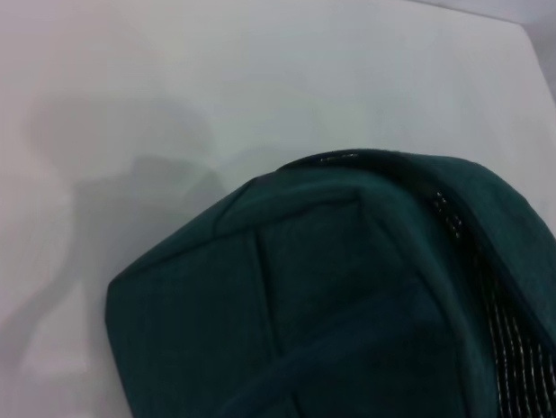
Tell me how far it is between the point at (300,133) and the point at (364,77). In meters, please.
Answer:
Looks like 0.120 m.
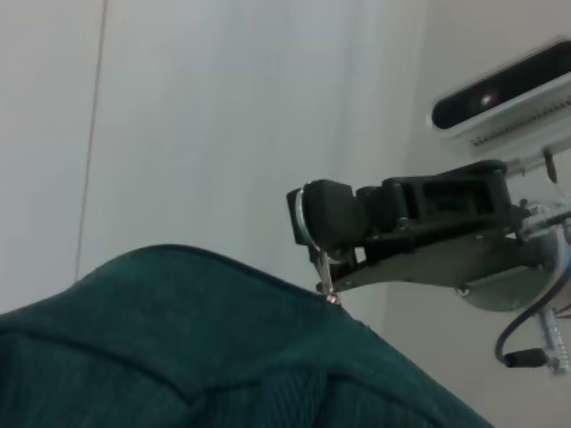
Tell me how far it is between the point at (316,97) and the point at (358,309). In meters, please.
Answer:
Looks like 0.488 m.
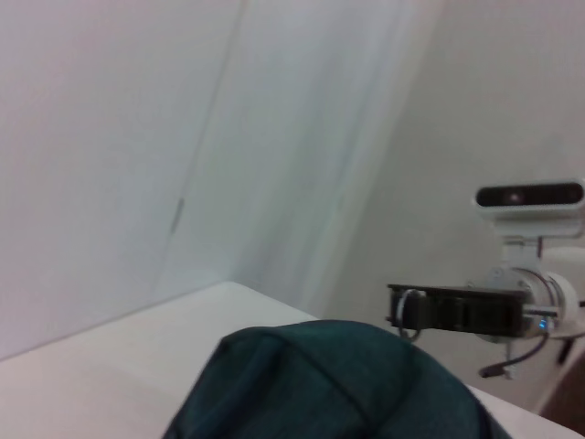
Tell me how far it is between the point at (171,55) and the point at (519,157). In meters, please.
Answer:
Looks like 1.268 m.
